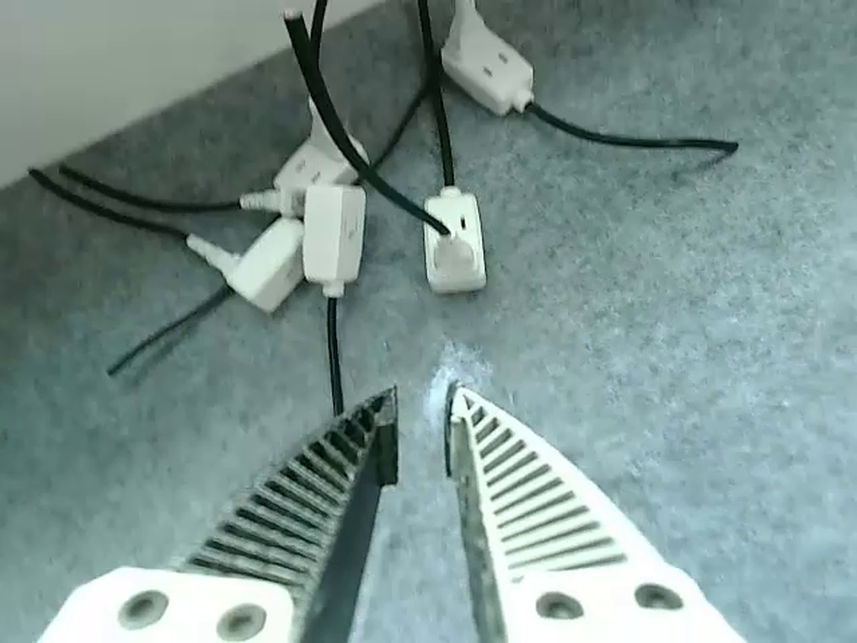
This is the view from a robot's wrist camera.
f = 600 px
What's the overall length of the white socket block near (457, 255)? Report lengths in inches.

Approximately 2.3 inches.

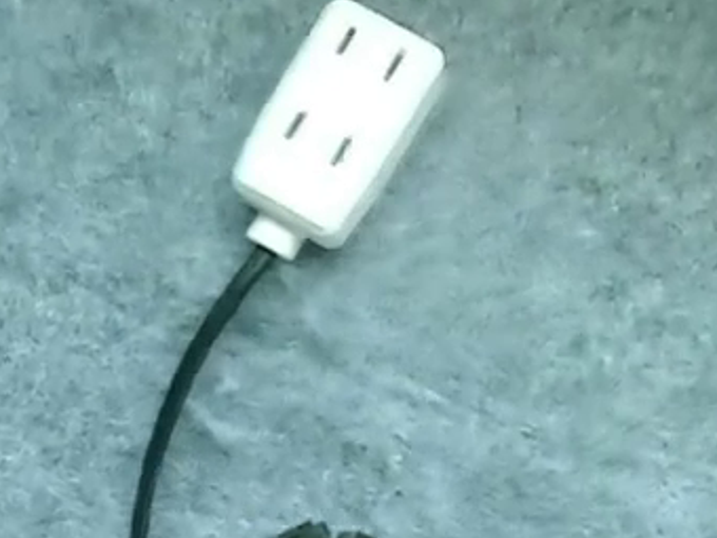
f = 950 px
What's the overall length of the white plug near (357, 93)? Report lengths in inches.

Approximately 2.3 inches.

